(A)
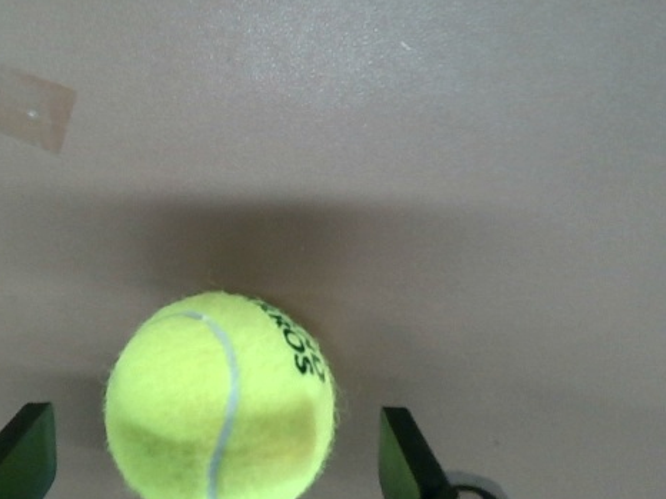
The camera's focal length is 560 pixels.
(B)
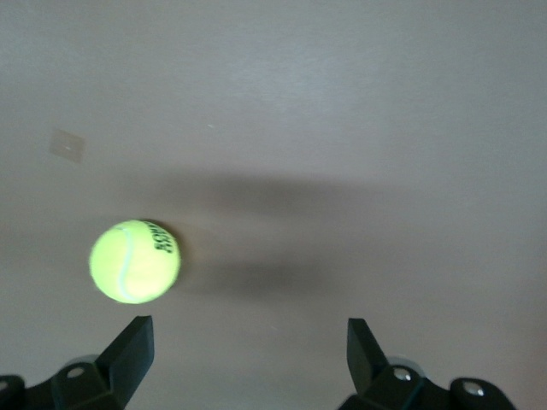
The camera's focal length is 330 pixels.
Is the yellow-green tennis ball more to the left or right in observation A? left
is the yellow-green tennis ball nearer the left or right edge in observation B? left
